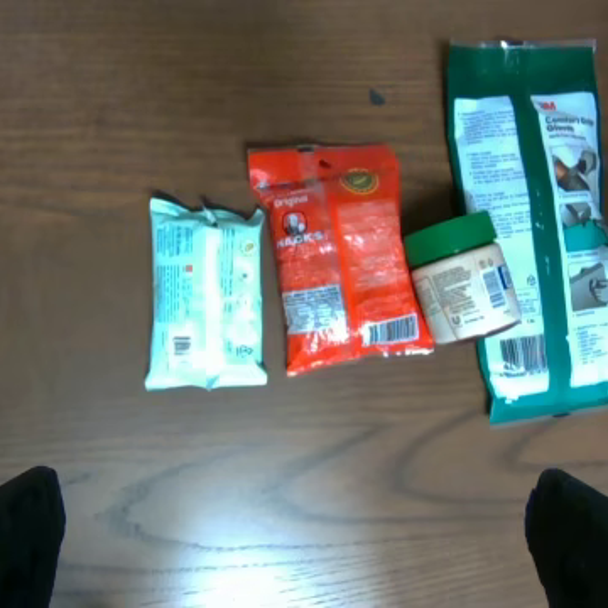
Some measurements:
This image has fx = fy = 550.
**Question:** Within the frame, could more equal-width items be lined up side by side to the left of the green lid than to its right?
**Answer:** yes

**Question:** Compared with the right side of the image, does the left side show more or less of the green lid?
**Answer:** less

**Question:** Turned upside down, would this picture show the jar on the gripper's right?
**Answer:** no

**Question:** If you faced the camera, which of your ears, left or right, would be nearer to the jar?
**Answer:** left

